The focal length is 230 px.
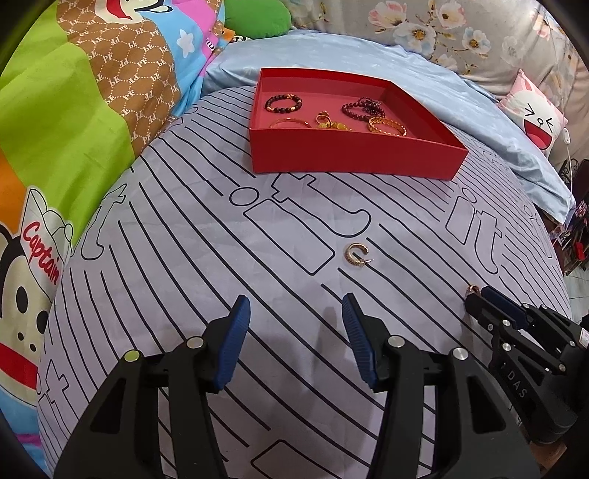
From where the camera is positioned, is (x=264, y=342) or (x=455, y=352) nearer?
(x=455, y=352)

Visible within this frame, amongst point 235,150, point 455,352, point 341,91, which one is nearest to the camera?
point 455,352

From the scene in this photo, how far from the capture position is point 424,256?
0.552 ft

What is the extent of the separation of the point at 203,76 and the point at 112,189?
31.4cm

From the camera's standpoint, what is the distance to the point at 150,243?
159 millimetres

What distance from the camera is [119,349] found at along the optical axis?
11.1 centimetres

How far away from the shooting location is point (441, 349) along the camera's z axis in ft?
0.412

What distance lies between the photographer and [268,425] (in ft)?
0.325

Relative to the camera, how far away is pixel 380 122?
0.294m

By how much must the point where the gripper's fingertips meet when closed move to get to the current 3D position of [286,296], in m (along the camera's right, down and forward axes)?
(-0.005, 0.003, 0.016)

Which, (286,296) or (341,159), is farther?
(341,159)

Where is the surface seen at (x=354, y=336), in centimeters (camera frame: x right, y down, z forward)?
(2.7, 4.4, 9.4)

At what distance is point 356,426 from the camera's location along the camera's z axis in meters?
0.099

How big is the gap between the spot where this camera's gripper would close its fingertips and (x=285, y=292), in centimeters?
1.8

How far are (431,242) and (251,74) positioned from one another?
0.418m

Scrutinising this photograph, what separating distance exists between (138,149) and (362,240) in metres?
0.294

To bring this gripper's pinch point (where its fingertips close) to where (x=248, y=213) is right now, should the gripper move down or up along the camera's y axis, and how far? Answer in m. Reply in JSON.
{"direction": "up", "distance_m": 0.056}

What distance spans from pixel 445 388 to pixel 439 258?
141mm

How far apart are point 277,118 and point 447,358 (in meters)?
0.310

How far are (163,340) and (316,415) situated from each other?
0.353ft

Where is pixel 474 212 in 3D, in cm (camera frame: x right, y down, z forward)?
(21.2, -3.2, 20.4)

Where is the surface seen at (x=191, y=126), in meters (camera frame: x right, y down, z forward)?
(-0.141, -0.154, 0.261)

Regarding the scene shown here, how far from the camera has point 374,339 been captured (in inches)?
3.09

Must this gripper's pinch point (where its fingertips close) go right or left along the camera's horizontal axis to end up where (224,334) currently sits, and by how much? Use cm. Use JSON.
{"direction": "left", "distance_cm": 2.8}

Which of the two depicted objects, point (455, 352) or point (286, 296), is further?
point (286, 296)

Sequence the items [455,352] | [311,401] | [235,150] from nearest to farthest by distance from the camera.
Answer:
[455,352] → [311,401] → [235,150]

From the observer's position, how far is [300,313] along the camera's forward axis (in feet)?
0.461
